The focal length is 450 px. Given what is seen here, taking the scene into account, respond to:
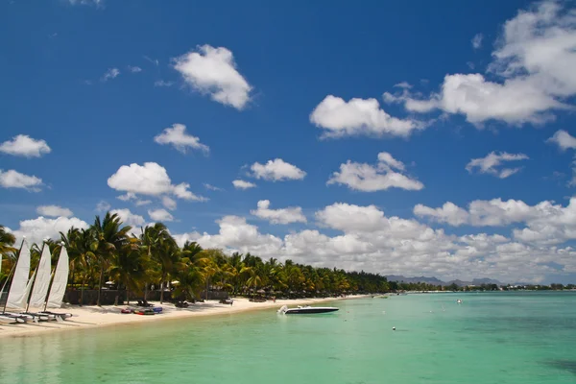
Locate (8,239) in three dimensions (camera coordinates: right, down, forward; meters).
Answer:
(-24.12, 4.10, 38.38)

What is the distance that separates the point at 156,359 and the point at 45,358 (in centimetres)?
515

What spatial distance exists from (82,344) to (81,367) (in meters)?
7.12

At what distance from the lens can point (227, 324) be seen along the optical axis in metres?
41.6

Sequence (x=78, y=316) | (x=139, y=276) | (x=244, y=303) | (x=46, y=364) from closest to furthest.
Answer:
(x=46, y=364) → (x=78, y=316) → (x=139, y=276) → (x=244, y=303)

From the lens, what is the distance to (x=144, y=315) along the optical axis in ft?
148

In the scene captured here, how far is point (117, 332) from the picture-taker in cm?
3253

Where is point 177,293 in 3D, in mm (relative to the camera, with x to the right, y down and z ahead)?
(-14257, 13023, 57250)

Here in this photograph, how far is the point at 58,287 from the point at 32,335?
5853mm

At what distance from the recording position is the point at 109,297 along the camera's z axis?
161 feet

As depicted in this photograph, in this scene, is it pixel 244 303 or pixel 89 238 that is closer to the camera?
pixel 89 238

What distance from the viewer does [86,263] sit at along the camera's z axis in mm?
43469

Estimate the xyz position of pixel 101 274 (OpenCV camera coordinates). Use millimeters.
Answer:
(-18911, 8313, 45094)

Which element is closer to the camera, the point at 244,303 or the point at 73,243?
the point at 73,243

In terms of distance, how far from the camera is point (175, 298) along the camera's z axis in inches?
2308

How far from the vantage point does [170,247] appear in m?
54.7

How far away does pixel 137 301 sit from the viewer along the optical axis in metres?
52.4

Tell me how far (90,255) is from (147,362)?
79.7 ft

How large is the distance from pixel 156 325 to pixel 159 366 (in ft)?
60.7

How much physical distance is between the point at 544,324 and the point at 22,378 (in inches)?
1951

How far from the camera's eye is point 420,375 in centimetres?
2031

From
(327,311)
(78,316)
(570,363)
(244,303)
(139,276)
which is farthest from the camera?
(244,303)

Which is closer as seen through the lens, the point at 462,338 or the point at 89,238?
the point at 462,338
